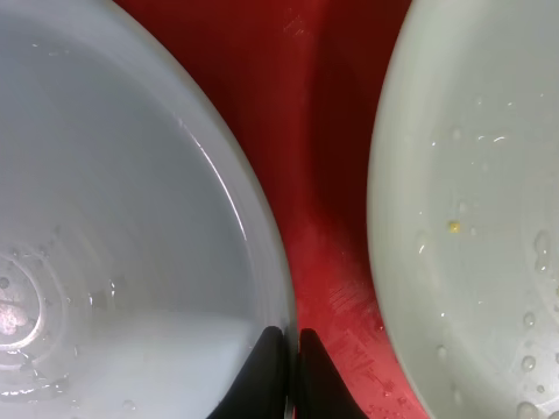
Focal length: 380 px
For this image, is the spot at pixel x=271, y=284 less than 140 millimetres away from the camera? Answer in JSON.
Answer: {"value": true}
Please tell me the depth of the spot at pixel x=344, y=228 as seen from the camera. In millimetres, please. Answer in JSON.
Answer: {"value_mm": 101}
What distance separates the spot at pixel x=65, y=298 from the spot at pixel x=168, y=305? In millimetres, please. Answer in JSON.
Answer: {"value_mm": 32}
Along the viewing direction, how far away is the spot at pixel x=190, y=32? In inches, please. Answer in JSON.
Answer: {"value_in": 3.7}
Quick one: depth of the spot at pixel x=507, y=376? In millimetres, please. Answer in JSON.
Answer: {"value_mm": 97}
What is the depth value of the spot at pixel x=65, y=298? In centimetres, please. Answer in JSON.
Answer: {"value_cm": 11.3}
